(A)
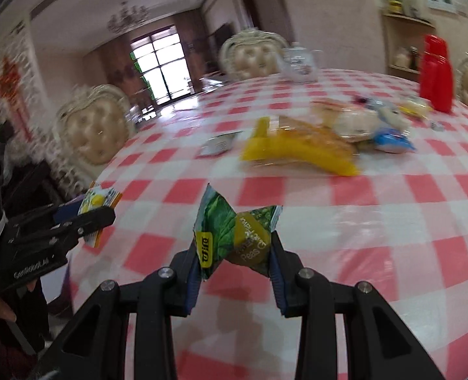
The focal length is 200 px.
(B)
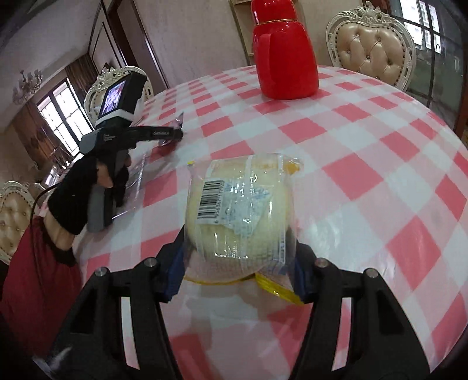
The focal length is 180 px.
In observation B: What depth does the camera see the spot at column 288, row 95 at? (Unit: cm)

Depth: 31.4 centimeters.

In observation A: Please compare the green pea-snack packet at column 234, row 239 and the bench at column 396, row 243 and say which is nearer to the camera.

It looks like the green pea-snack packet is nearer.

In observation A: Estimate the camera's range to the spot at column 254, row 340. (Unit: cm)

Looks like 11.7 centimeters.

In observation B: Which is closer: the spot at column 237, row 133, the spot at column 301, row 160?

The spot at column 301, row 160, by the look of it.

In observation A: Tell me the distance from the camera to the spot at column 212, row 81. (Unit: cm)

Somewhere near 331.1 centimeters.

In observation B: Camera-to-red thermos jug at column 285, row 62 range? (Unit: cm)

About 25.7 centimeters from the camera.

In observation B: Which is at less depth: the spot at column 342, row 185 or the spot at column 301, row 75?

The nearer one is the spot at column 342, row 185.

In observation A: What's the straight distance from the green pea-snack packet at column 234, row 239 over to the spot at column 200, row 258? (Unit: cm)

~2.1 centimeters

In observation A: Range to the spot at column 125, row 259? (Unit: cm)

The depth is 20.4 centimeters.

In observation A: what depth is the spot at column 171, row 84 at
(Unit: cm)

I'd estimate 457.1 centimeters.

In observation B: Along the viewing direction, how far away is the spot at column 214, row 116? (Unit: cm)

It's 35.4 centimeters away.

